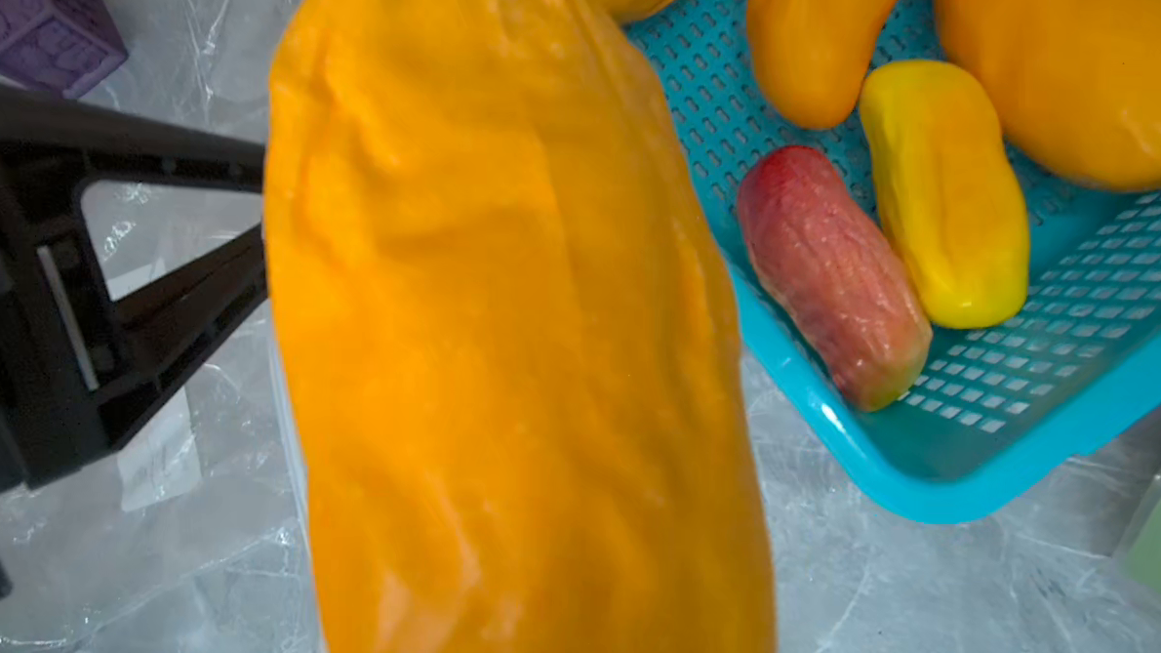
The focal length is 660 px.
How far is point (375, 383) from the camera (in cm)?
6.4
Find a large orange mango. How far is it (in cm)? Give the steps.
Location: (505, 306)
Edges: (306, 457), (741, 392)
Span in pixels = √((741 - 306)² + (457 - 392)²) = 440 px
True span ≈ 4.7 cm
Depth = focal length · true span / span in pixels = 660 · 4.7 / 440 = 7.0 cm
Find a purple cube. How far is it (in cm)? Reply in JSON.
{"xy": [37, 21], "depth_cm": 38.7}
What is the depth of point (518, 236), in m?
0.07
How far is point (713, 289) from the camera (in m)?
0.08
